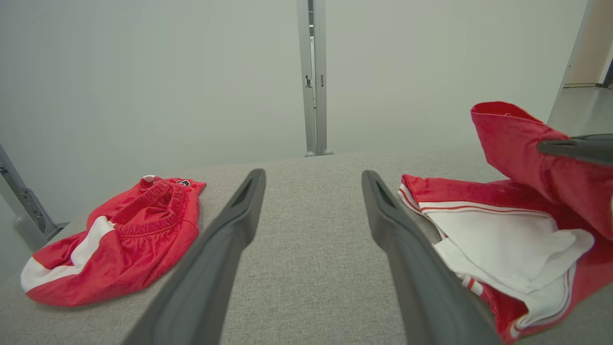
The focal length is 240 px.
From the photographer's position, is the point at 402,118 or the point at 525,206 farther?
the point at 402,118

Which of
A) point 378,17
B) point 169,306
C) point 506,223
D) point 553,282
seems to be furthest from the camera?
point 378,17

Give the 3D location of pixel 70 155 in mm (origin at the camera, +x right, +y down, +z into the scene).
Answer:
(-790, -32, 750)

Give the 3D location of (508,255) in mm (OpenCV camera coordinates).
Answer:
(209, 93, 233)

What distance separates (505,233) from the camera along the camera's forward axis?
0.256 m

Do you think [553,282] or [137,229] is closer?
[553,282]

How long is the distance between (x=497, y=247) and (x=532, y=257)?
1.16 inches

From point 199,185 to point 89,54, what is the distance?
600mm

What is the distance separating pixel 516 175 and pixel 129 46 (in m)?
0.901

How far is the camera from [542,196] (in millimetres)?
283

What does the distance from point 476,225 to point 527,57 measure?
89.3cm

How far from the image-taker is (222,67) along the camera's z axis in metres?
0.695

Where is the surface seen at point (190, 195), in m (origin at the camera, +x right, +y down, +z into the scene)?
(-0.163, 0.042, 0.327)

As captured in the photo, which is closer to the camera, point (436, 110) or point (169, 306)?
point (169, 306)

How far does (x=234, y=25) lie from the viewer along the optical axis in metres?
0.651

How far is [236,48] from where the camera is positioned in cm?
67.7

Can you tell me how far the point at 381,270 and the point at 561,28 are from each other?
1.123 meters

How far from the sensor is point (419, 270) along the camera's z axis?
6.5cm

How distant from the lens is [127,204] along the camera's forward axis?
33.4 centimetres

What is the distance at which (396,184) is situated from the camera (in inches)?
14.78

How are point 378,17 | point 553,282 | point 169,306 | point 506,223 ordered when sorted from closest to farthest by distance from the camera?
1. point 169,306
2. point 553,282
3. point 506,223
4. point 378,17

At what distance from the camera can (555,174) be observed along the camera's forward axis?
229 millimetres

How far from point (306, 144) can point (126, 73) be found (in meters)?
0.590
